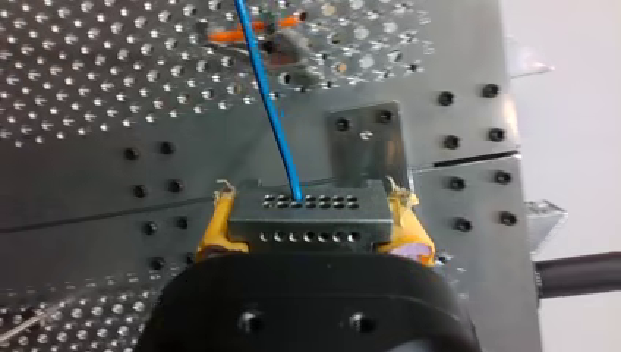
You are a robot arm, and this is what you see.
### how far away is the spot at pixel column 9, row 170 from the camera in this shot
14.8 in.

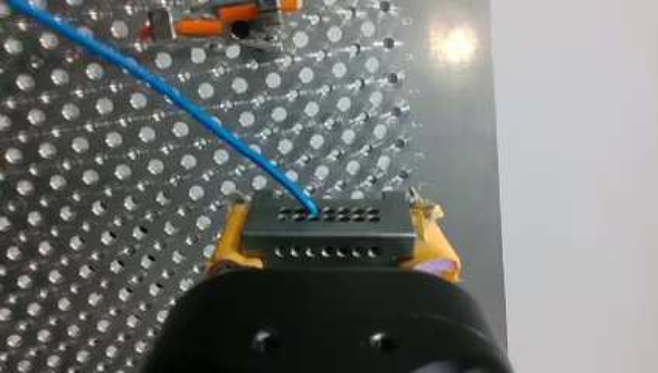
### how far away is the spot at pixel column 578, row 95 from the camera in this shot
13.2 in.

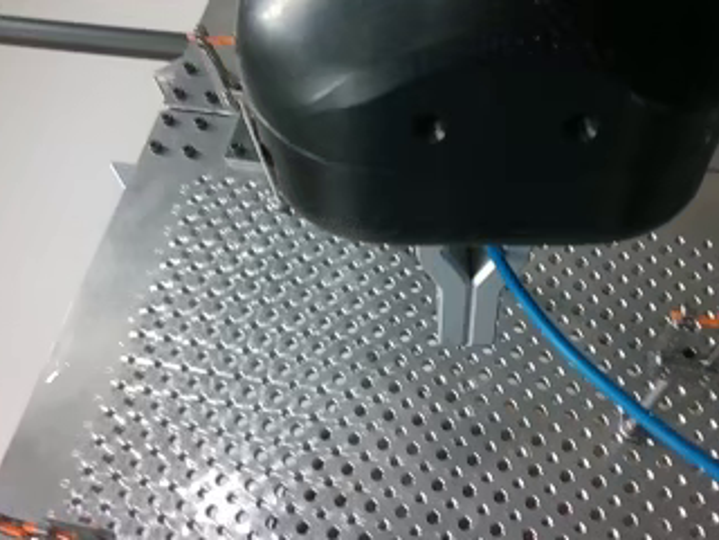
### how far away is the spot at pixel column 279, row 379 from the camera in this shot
18.9 in.

